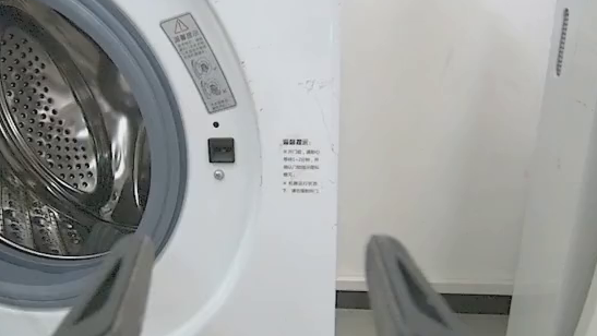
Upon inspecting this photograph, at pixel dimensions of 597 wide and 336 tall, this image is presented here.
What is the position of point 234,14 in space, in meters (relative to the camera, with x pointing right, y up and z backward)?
(-0.048, 0.112, -0.405)

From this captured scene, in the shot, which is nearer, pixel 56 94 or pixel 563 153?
pixel 563 153

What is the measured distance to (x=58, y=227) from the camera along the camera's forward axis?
32.74 inches

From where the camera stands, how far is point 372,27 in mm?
900

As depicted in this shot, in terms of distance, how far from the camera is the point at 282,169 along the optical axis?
440 mm

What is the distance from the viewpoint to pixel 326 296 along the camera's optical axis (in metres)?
0.477

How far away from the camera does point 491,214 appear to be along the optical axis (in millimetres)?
981

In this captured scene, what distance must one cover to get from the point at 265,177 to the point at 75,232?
0.526 m

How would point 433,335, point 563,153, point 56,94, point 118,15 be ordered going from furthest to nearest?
1. point 56,94
2. point 563,153
3. point 118,15
4. point 433,335

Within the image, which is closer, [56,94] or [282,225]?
[282,225]

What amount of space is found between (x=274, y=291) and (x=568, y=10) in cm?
49.9

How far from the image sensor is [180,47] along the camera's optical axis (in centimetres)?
43.2

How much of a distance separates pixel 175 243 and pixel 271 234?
0.096m

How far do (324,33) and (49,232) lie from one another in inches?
23.71

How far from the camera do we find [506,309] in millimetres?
1036

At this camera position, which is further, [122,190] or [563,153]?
[122,190]

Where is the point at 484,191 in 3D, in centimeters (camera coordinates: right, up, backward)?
(31.9, -4.3, -96.9)

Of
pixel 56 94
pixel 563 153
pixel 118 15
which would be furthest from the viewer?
pixel 56 94

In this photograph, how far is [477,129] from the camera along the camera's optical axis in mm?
937

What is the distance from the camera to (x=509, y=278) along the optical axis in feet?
3.333

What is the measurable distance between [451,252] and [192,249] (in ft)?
2.115

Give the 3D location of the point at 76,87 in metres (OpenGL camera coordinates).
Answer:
(-0.348, 0.126, -0.830)

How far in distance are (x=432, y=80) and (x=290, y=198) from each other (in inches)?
21.50
